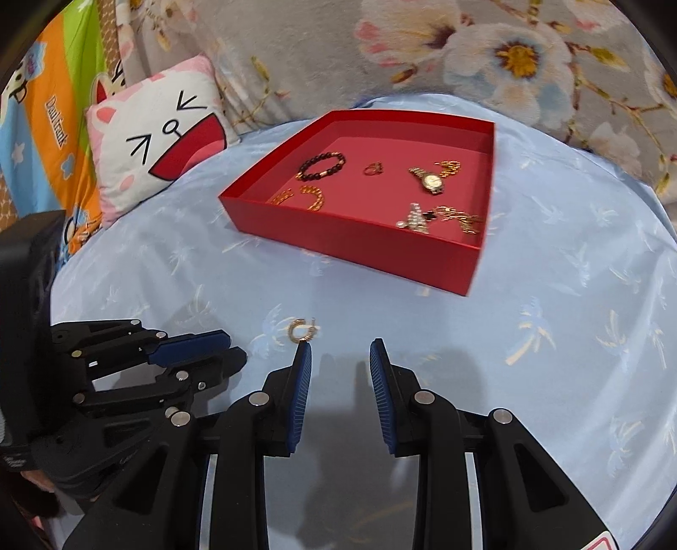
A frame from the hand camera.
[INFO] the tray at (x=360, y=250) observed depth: 19.2 cm
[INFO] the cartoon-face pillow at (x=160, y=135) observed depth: 37.8 cm
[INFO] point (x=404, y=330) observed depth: 16.3 cm
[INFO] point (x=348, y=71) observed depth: 35.5 cm
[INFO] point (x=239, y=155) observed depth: 40.9 cm
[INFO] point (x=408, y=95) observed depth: 34.6 cm
